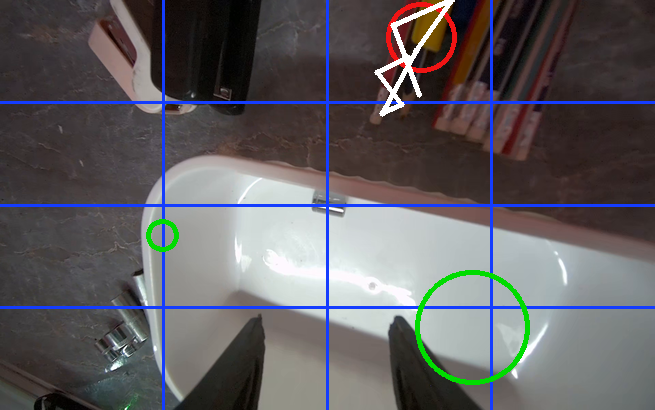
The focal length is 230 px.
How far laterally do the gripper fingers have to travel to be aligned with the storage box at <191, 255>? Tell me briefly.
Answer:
Approximately 90 mm left.
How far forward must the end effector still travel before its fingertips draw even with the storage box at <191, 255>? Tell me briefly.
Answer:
60 mm more.
